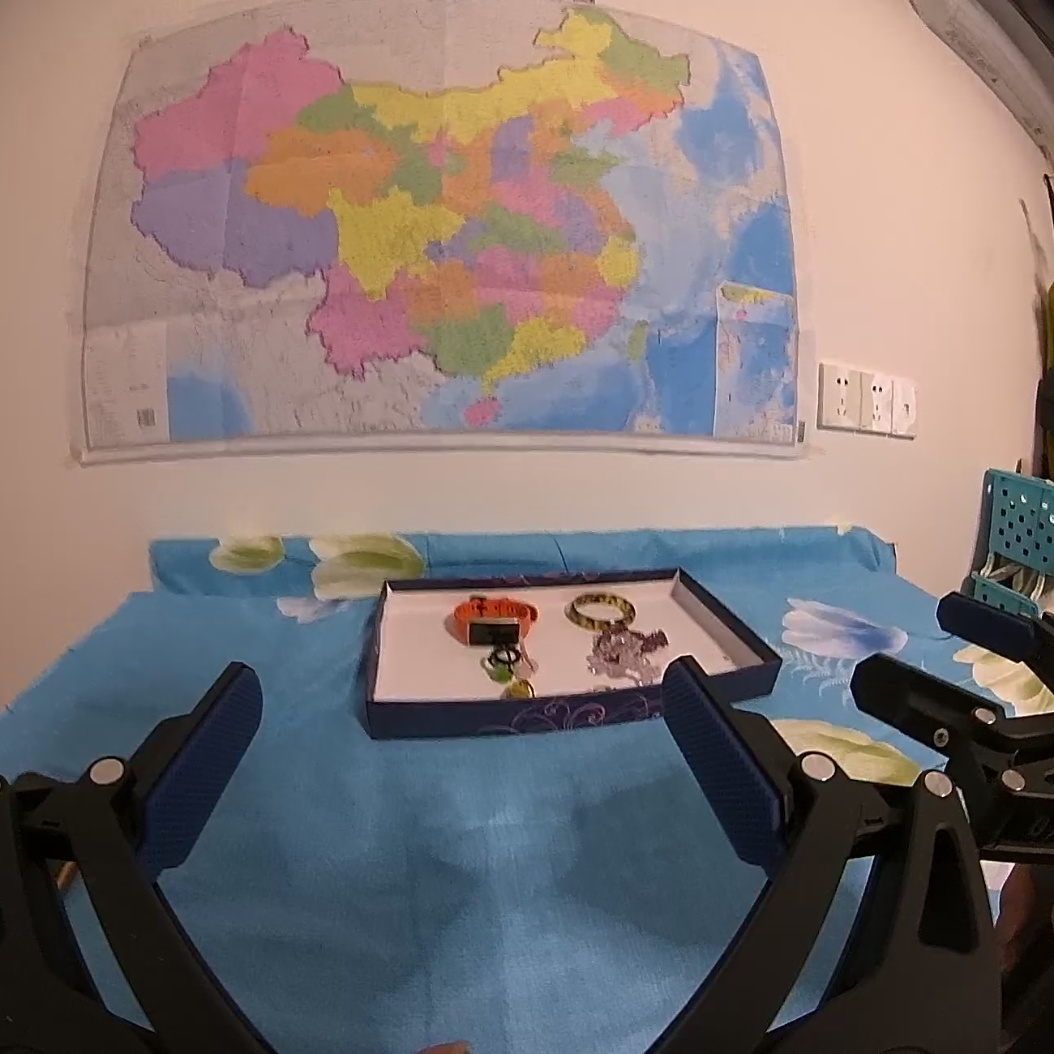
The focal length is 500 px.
more remote of the large map and the shallow navy box: large map
the orange-strapped watch width, estimated (centimeters): 6.6
the orange-strapped watch depth (centimeters): 39.2
